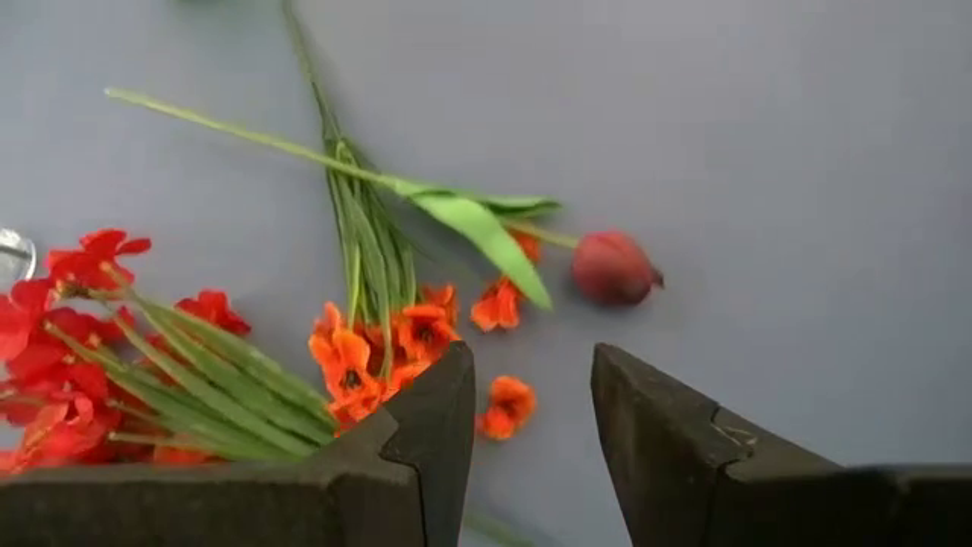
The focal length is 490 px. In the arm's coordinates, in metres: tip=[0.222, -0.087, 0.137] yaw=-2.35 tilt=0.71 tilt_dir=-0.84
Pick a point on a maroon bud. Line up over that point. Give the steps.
Maroon bud: at (615, 274)
Where the gripper would land: (497, 417)
Offset right in the picture ~ 0.059 m
Offset up in the picture ~ 0.067 m
Picture right, in the arm's axes = (cos(yaw), sin(yaw)) = (cos(-2.35), sin(-2.35)) = (-0.703, -0.711)
Picture up, in the arm's axes = (-sin(yaw), cos(yaw)) = (0.711, -0.703)
Move = offset right * picture right + offset up * picture up = 0.059 * (-0.703, -0.711) + 0.067 * (0.711, -0.703) = (0.006, -0.089) m
Target = tip + move = (0.222, -0.087) + (0.006, -0.089) = (0.228, -0.176) m
Distance to move = sqrt(0.006**2 + (-0.089)**2) = 0.089 m
Lined up to begin with (within 0.02 m)? 0.089 >= 0.02, so no
